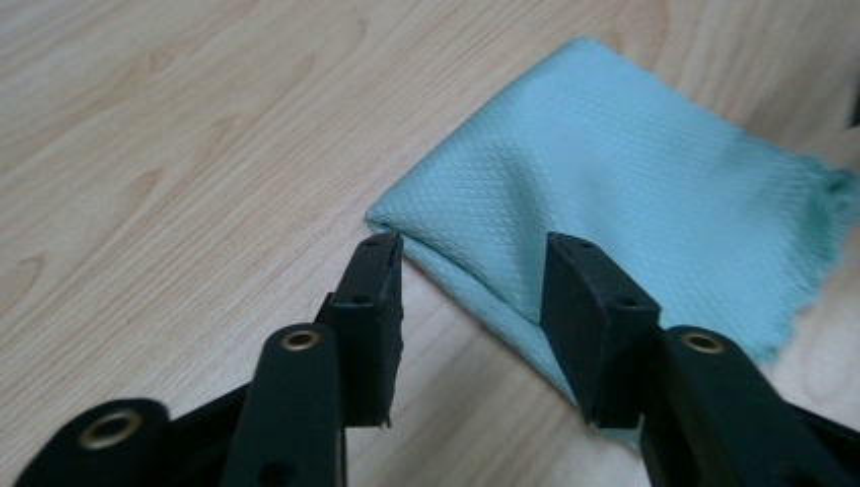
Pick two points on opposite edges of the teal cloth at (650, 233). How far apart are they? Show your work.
Actual span ≈ 12.2 cm
Opposite edges: (493, 99), (780, 344)
Apparent span = √((780 − 493)² + (344 − 99)²) = 377 px
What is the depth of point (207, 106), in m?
0.19
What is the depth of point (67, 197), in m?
0.17
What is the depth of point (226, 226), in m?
0.16
